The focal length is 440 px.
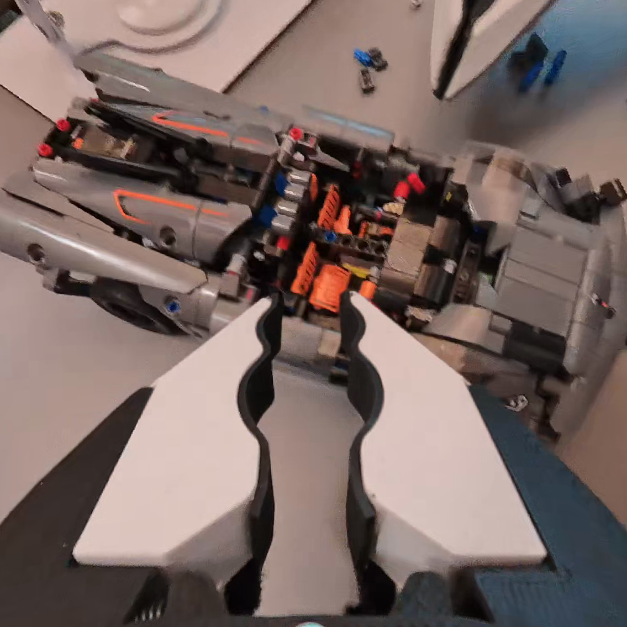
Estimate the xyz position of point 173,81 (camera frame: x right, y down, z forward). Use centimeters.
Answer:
(-6.9, -11.1, 22.7)

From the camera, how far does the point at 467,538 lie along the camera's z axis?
6.3 centimetres

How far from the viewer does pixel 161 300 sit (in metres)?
0.199

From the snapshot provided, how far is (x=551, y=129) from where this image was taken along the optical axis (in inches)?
10.71

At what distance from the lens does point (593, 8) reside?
0.303m

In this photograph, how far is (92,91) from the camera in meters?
0.309

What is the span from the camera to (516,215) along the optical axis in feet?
0.630

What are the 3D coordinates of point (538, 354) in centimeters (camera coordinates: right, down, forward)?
(8.9, 1.8, 17.5)

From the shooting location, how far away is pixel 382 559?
2.73 inches

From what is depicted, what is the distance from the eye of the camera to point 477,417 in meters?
0.085

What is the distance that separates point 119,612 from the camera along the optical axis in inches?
2.11

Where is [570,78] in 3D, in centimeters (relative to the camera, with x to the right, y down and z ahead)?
(15.7, -14.1, 28.4)

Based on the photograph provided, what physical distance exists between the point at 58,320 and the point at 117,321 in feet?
0.116
